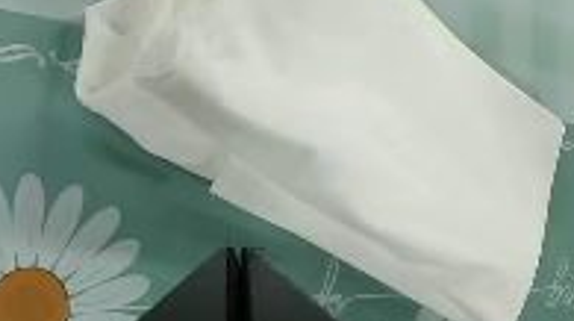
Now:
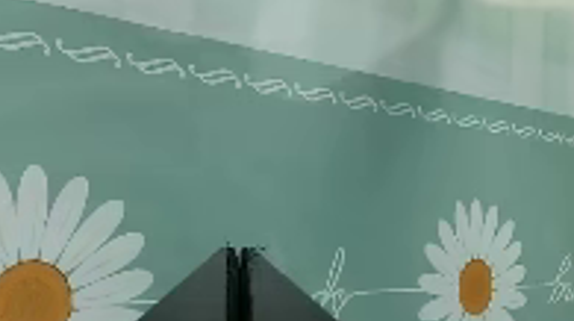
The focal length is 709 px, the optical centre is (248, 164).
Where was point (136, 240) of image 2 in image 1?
[133, 246]
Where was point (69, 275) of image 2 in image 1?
[66, 281]
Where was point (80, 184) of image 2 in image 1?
[76, 192]
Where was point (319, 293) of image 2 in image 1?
[316, 296]
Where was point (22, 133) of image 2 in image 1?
[18, 143]
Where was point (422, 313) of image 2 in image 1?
[419, 318]
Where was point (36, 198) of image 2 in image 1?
[33, 206]
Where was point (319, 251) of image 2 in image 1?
[314, 257]
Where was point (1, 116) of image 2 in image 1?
out of view
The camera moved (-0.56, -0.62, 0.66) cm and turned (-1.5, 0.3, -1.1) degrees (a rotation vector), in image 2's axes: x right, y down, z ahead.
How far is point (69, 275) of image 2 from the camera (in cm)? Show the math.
Same point in image 1: (66, 281)
Lens distortion: small
With the camera's turn undone = (66, 281) rotated by (1.5, -0.3, 1.1) degrees = (61, 259)
Shift in y = 259 - 275 = -16 px
Pixels from centre = 259 - 164 = 95 px
Depth = (focal length * move down - pixels from centre * move ahead) / shift = (709 * (-0.62) - 95 * 0.66) / (-16) = (-439.58 - 62.7) / (-16) = -502.28 / (-16) = 31.4 cm
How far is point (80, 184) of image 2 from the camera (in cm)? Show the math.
Same point in image 1: (76, 192)
Lens distortion: small
With the camera's turn undone = (76, 192) rotated by (1.5, -0.3, 1.1) degrees = (72, 170)
Shift in y = 170 - 184 = -14 px
Pixels from centre = 170 - 164 = 6 px
Depth = (focal length * move down - pixels from centre * move ahead) / shift = (709 * (-0.62) - 6 * 0.66) / (-14) = (-439.58 - 3.96) / (-14) = -443.54 / (-14) = 31.7 cm
